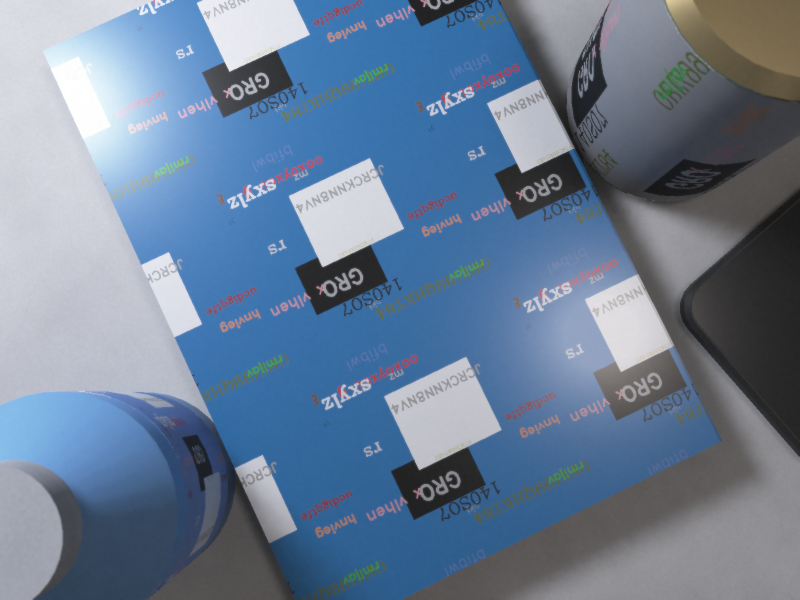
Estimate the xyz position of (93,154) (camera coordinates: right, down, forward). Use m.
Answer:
(-0.098, -0.046, 0.316)

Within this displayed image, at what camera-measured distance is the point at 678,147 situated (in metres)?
0.271

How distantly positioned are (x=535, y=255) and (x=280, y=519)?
0.115 metres

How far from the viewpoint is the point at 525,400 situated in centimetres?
31.0

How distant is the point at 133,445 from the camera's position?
0.765 ft

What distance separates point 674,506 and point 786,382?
0.179 feet

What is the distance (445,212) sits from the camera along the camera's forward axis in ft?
1.035

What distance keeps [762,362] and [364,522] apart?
0.139 metres

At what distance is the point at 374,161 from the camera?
31.7 centimetres

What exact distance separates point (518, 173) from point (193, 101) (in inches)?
4.21

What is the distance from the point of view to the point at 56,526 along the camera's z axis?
0.198 meters

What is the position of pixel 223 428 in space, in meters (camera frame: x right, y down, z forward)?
(-0.055, 0.040, 0.308)

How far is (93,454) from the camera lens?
224mm

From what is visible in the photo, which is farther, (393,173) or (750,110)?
(393,173)

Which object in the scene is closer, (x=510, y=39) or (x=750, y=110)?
(x=750, y=110)

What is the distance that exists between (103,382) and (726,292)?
0.208 metres

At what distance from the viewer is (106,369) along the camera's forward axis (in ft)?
1.079

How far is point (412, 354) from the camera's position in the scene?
0.311 metres

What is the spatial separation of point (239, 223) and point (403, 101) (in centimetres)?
6.6

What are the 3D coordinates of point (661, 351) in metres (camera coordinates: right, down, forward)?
(0.082, 0.016, 0.312)

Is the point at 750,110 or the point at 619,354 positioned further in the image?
the point at 619,354
